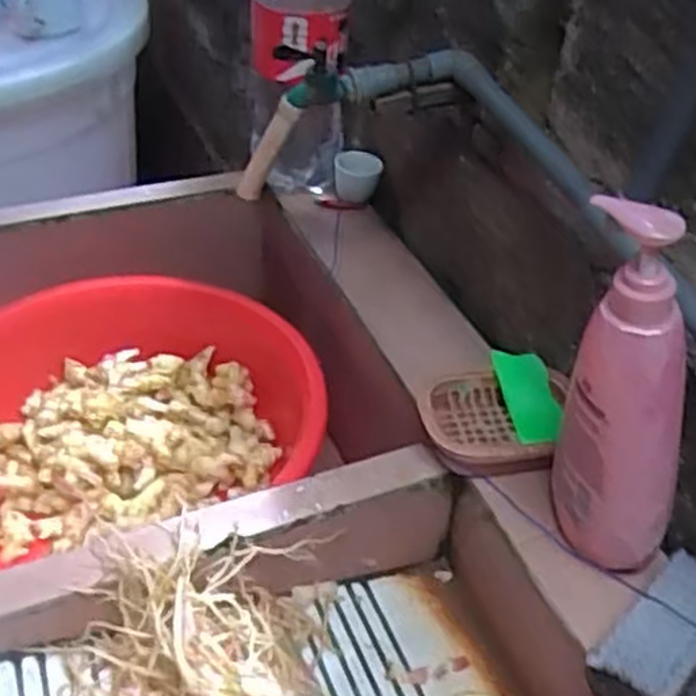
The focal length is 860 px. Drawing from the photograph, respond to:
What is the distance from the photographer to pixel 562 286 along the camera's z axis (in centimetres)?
73.2

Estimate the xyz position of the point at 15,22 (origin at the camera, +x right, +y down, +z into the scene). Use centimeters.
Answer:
(-53.7, -52.7, 137.1)

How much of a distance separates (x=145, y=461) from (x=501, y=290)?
41.6 cm

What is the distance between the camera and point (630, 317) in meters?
0.507

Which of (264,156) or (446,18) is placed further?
(446,18)

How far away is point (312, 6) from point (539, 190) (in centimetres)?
45.4

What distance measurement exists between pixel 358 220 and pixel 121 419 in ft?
1.187

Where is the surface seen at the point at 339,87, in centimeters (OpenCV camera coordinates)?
(-0.8, -23.3, 75.4)

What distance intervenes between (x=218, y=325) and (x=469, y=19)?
1.495 feet

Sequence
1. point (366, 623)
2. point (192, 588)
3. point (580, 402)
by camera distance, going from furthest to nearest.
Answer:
point (366, 623), point (192, 588), point (580, 402)

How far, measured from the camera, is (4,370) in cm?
105.9

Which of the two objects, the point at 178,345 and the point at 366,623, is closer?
the point at 366,623

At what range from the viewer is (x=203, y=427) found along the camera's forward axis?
0.980 metres

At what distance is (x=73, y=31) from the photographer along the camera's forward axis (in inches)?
55.06

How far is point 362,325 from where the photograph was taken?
91.0 centimetres

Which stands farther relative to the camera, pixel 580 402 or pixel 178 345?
pixel 178 345

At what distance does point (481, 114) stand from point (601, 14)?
0.196 metres

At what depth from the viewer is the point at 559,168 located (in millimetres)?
634

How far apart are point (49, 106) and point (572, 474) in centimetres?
114.1

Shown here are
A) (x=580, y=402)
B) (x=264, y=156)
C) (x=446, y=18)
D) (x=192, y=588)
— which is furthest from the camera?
(x=446, y=18)

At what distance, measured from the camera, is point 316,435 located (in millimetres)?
955

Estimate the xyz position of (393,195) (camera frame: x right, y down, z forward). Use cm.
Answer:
(5.5, -18.5, 102.9)

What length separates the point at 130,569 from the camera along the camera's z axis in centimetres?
62.4
